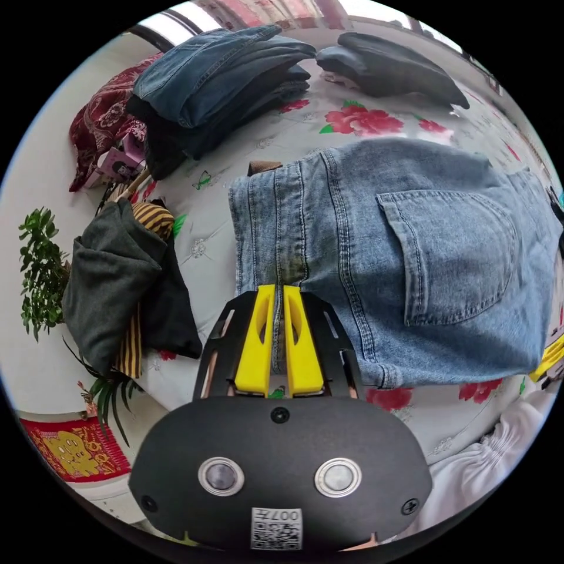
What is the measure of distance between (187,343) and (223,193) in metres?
0.258

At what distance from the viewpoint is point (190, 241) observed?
0.268m

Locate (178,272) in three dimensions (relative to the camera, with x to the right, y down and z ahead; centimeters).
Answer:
(-18.9, -2.4, 26.0)

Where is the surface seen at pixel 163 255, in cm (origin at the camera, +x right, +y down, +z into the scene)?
(-20.9, -5.3, 23.5)

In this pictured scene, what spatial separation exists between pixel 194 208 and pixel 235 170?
111mm

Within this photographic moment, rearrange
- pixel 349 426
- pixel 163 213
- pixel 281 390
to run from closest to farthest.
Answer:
pixel 349 426 < pixel 281 390 < pixel 163 213

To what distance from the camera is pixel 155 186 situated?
0.383 meters

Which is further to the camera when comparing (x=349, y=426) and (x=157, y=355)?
(x=157, y=355)

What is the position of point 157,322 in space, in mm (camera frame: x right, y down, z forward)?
(-214, 61, 224)

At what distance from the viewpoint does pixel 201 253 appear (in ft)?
0.833

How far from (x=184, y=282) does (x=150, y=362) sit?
20.9cm

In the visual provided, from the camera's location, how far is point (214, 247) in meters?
0.247

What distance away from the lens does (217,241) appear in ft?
0.808

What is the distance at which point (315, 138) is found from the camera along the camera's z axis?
0.739 ft

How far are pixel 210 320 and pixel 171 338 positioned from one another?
0.217 feet

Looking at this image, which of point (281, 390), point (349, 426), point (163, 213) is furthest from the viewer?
point (163, 213)

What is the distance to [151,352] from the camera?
0.873 ft

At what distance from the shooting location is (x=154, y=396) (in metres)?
0.254

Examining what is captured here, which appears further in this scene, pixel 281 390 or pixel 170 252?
pixel 170 252

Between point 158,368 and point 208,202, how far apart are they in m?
0.344

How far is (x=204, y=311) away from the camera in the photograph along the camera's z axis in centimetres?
23.4

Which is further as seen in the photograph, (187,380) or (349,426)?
(187,380)

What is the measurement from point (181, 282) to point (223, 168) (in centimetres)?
24.5
